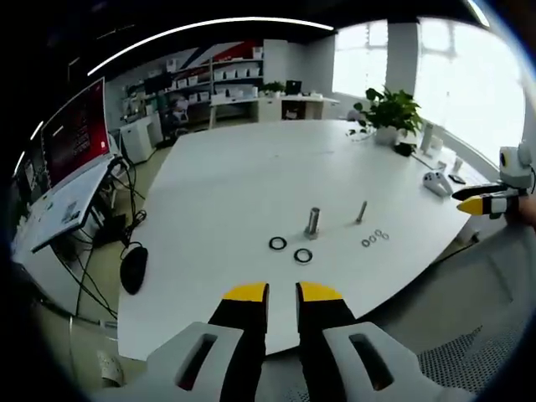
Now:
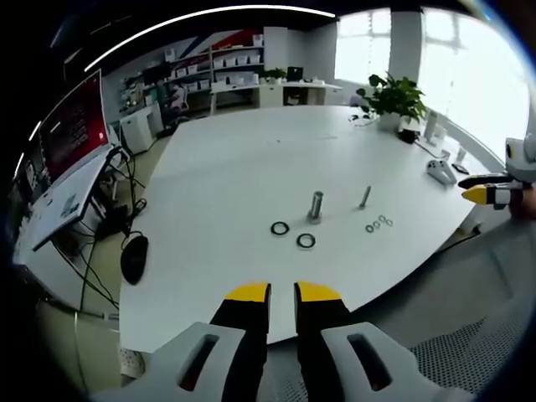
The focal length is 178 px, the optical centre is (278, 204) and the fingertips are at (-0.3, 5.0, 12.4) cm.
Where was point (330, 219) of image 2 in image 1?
[327, 235]
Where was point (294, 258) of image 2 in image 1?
[291, 272]
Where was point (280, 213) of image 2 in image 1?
[277, 228]
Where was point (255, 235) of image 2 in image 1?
[253, 250]
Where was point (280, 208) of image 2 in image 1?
[278, 223]
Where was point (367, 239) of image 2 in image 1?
[363, 254]
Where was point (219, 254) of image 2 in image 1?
[218, 267]
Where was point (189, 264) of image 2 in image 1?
[188, 276]
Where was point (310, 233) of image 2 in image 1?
[307, 248]
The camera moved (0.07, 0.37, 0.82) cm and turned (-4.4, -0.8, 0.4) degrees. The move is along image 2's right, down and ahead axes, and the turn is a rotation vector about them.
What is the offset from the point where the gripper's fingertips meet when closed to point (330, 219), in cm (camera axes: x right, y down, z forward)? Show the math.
Match in image 1: (327, 235)
Lens distortion: small
Corrected for the turn = (327, 235) rotated by (4.4, 0.8, -0.4) degrees = (329, 221)
Disparity in y = 221 - 219 = 2 px, too small to triangulate
Depth by eye ≈ 35.9 cm
Right of the camera ≈ 10.7 cm
Down from the camera ≈ 3.3 cm
Offset = (right, down, depth) - fingertips = (10.7, 3.3, 35.9) - (-0.3, 5.0, 12.4) = (11.0, -1.7, 23.5) cm
Between the fingers? no
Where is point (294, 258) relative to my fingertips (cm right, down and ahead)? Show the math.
Match in image 1: (291, 272)
Lens distortion: small
Corrected for the turn = (291, 272) rotated by (4.4, 0.8, -0.4) degrees = (294, 257)
Disparity in y = 257 - 258 = -1 px, too small to triangulate
Depth by eye ≈ 29.7 cm
Right of the camera ≈ 2.7 cm
Down from the camera ≈ 9.4 cm
Offset = (right, down, depth) - fingertips = (2.7, 9.4, 29.7) - (-0.3, 5.0, 12.4) = (3.0, 4.4, 17.3) cm
Between the fingers? no
